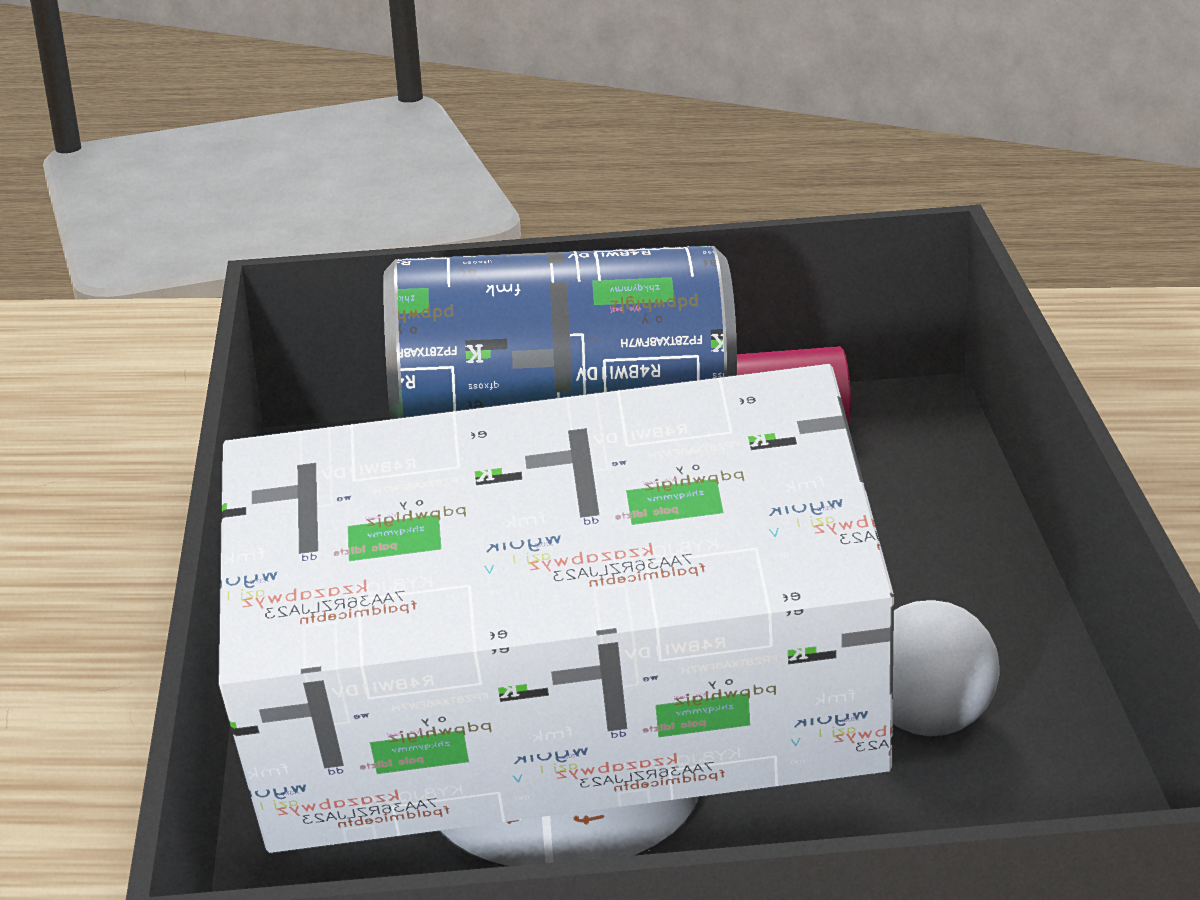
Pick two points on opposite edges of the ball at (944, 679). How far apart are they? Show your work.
Physical span ≈ 4.1 cm
Endpoints: (944, 734), (946, 602)
Span in pixels = sqrt((946 - 944)^2 + (734 - 602)^2) = 132 px
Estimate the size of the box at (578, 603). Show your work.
Physical span ≈ 17.9 cm
Endpoints: (220, 650), (884, 563)
Span in pixels = sqrt((884 - 220)^2 + (650 - 563)^2) = 670 px
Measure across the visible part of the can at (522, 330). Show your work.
Physical span ≈ 12.1 cm
Endpoints: (385, 339), (734, 318)
Span in pixels = sqrt((734 - 385)^2 + (339 - 318)^2) = 350 px
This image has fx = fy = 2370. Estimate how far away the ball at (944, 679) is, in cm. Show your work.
Distance = focal length * physical span / span in pixels = 2370 * 4.1 / 132 = 73.6 cm
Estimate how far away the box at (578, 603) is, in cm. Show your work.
Distance = focal length * physical span / span in pixels = 2370 * 17.9 / 670 = 63.3 cm
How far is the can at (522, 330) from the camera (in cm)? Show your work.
Distance = focal length * physical span / span in pixels = 2370 * 12.1 / 350 = 81.9 cm
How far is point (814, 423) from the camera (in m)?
0.678
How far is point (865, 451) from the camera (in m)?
0.921
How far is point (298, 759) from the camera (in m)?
0.647
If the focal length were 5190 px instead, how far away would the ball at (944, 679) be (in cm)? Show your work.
Distance = focal length * physical span / span in pixels = 5190 * 4.1 / 132 = 161.2 cm
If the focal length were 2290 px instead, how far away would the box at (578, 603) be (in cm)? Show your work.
Distance = focal length * physical span / span in pixels = 2290 * 17.9 / 670 = 61.2 cm
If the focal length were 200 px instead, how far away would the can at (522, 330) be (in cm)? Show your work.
Distance = focal length * physical span / span in pixels = 200 * 12.1 / 350 = 6.9 cm
